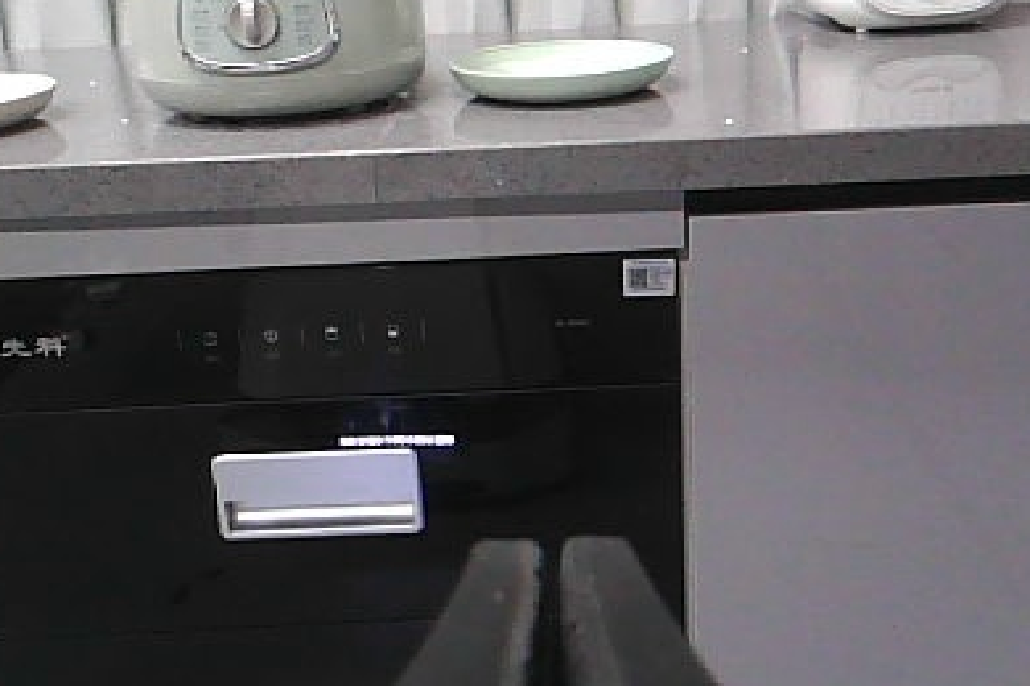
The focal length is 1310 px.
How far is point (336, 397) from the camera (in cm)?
102.7
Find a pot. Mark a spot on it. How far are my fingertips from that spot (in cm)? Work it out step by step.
Where the fingertips would meet: at (560, 635), depth ≈ 12.0 cm
Pot: at (310, 27), depth ≈ 100.9 cm
Ahead = object depth - fingertip depth = 100.9 - 12.0 = 88.9 cm
Right of the fingertips ≈ -19.2 cm
Down from the fingertips ≈ -24.7 cm
Distance = sqrt(ahead^2 + right^2 + down^2) = sqrt(88.9^2 + (-19.2)^2 + (-24.7)^2) = 94.2 cm
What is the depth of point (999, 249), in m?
0.975
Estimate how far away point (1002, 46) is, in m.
1.253
